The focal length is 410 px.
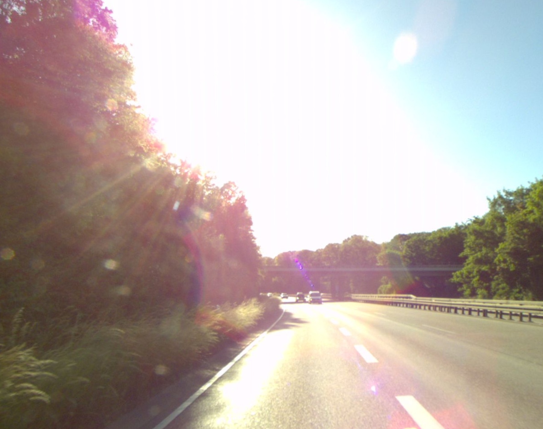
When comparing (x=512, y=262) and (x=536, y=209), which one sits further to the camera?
(x=512, y=262)

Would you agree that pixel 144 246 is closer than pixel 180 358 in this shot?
No

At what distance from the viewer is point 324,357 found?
32.5 feet

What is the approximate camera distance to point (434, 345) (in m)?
10.9

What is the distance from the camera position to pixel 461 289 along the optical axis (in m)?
64.4

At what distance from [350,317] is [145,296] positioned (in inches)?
474

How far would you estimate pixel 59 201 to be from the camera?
474 inches

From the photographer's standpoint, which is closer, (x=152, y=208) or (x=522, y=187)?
(x=152, y=208)

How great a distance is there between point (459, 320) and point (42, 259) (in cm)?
1718

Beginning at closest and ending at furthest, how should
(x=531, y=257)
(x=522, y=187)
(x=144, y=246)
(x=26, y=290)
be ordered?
(x=26, y=290), (x=144, y=246), (x=531, y=257), (x=522, y=187)

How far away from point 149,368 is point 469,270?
67146 mm

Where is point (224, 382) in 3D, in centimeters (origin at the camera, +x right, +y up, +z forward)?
(-89, -329, 775)

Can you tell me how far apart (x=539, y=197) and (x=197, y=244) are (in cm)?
4002

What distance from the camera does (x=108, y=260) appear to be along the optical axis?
15970mm

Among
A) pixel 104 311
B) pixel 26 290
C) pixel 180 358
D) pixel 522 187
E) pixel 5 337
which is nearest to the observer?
pixel 180 358

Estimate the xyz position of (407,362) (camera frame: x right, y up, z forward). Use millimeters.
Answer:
(3151, -3356, 8690)

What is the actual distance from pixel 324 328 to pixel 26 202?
38.7 ft

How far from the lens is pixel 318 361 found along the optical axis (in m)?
9.37

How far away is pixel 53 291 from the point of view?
11923 mm

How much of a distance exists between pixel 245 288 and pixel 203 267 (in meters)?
20.1

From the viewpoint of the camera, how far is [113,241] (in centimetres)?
1706

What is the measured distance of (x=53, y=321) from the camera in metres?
11.4

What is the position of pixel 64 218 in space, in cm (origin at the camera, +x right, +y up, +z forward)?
(-603, -27, 1323)
